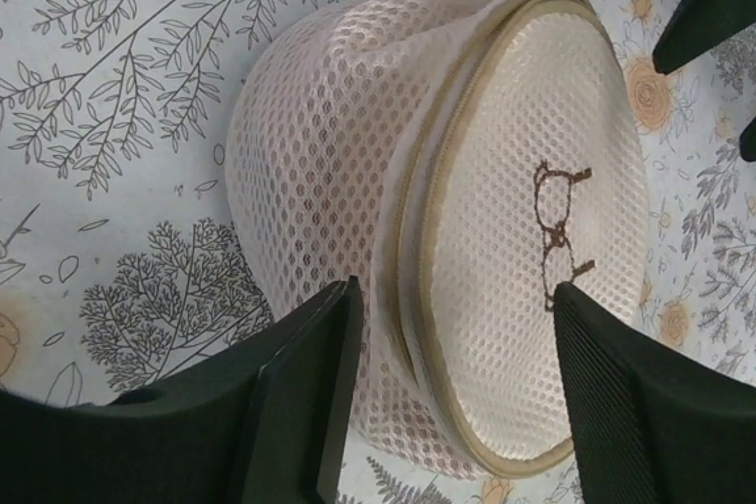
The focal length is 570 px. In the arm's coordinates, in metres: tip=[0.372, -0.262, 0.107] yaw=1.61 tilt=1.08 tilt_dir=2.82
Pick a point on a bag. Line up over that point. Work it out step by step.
Bag: pixel (337, 158)
Going straight down, the gripper lands at: (431, 286)
Gap right in the image ≈ -0.024 m
Gap up in the image ≈ 0.035 m
Image right, in the arm's axes = (cos(yaw), sin(yaw)) = (cos(1.61), sin(1.61)) = (-0.039, 0.999)
Image up, in the arm's axes = (-sin(yaw), cos(yaw)) = (-0.999, -0.039)
Move = gap right * image right + gap up * image up = -0.024 * (-0.039, 0.999) + 0.035 * (-0.999, -0.039) = (-0.034, -0.025) m
Goal = tip + move = (0.372, -0.262) + (-0.034, -0.025) = (0.338, -0.287) m
Distance to move = sqrt((-0.034)^2 + (-0.025)^2) = 0.042 m
Lined up already (within 0.02 m)? 0.042 >= 0.02, so no
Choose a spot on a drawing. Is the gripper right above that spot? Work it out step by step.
Drawing: pixel (554, 239)
Going straight down, the gripper lands at: (431, 286)
Gap right in the image ≈ 0.061 m
Gap up in the image ≈ 0.016 m
Image right, in the arm's axes = (cos(yaw), sin(yaw)) = (cos(1.61), sin(1.61)) = (-0.039, 0.999)
Image up, in the arm's axes = (-sin(yaw), cos(yaw)) = (-0.999, -0.039)
Move = gap right * image right + gap up * image up = 0.061 * (-0.039, 0.999) + 0.016 * (-0.999, -0.039) = (-0.018, 0.060) m
Goal = tip + move = (0.372, -0.262) + (-0.018, 0.060) = (0.354, -0.202) m
Distance to move = sqrt((-0.018)^2 + 0.060^2) = 0.063 m
Lined up (within 0.02 m)? 0.063 >= 0.02, so no
